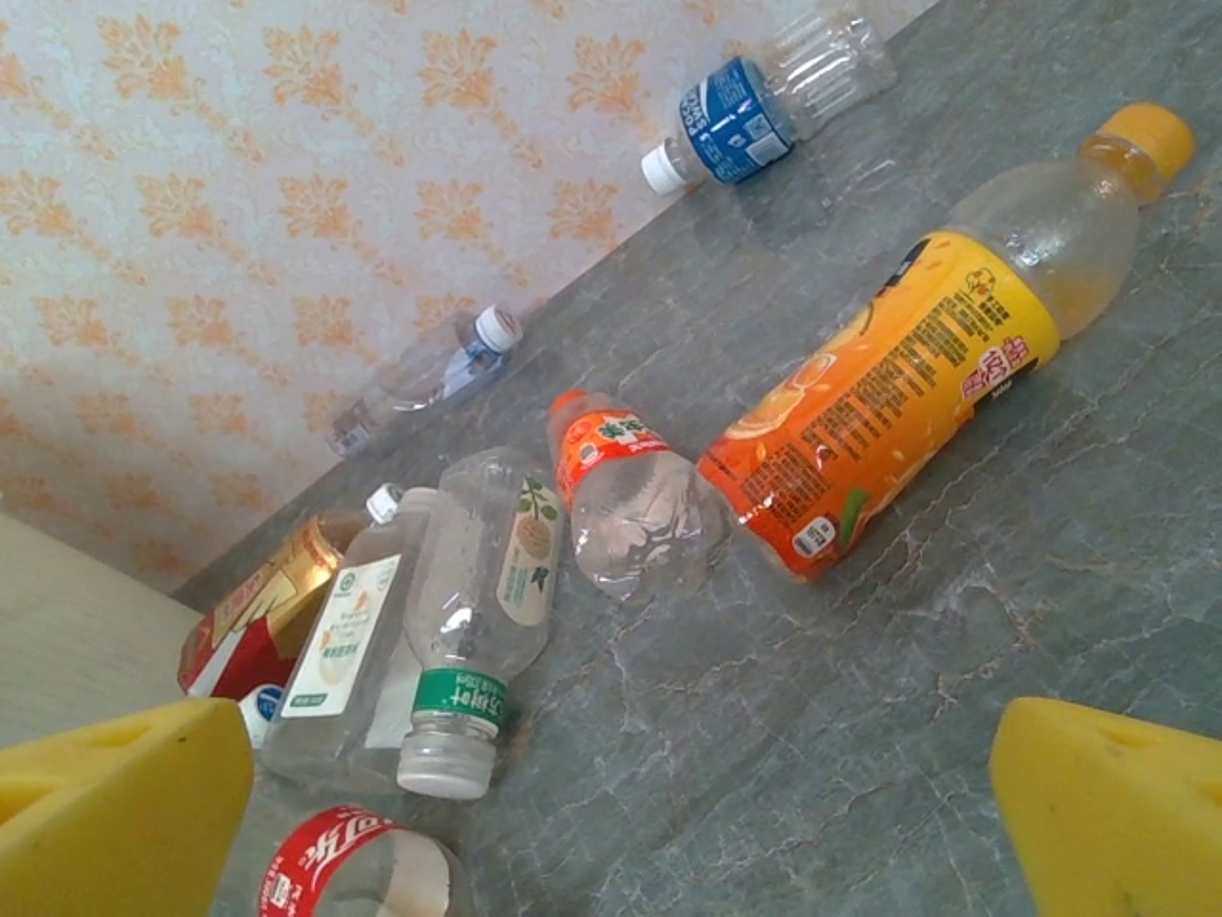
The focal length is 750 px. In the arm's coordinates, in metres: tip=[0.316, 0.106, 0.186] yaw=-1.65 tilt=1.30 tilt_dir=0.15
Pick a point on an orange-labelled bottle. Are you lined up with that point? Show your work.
Orange-labelled bottle: at (898, 383)
Where the gripper would land if it went straight down: below the picture
Error right in the picture ≈ 0.026 m
Error up in the picture ≈ 0.152 m
Picture right, in the arm's axes = (cos(yaw), sin(yaw)) = (cos(-1.65), sin(-1.65)) = (-0.079, -0.997)
Picture up, in the arm's axes = (-sin(yaw), cos(yaw)) = (0.997, -0.079)
Move = error right * picture right + error up * picture up = 0.026 * (-0.079, -0.997) + 0.152 * (0.997, -0.079) = (0.149, -0.038) m
Goal = tip + move = (0.316, 0.106) + (0.149, -0.038) = (0.465, 0.068) m
Length of the move = sqrt(0.149^2 + (-0.038)^2) = 0.154 m
Lined up (within 0.02 m)? 0.154 >= 0.02, so no
